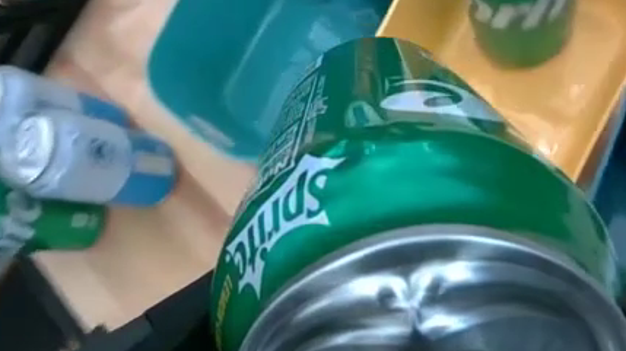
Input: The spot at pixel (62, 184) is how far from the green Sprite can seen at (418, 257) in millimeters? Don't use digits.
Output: three hundred forty-five millimetres
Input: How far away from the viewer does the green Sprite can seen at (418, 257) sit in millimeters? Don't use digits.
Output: fifty-six millimetres
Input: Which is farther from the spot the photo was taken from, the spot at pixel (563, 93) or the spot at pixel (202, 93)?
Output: the spot at pixel (202, 93)
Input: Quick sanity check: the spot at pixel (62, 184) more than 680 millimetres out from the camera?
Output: no
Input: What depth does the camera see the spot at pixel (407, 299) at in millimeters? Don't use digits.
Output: fifty-seven millimetres
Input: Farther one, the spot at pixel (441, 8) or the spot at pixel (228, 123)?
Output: the spot at pixel (228, 123)
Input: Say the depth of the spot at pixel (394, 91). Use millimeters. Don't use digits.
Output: ninety millimetres
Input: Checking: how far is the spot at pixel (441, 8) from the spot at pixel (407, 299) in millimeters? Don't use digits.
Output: two hundred ninety-seven millimetres
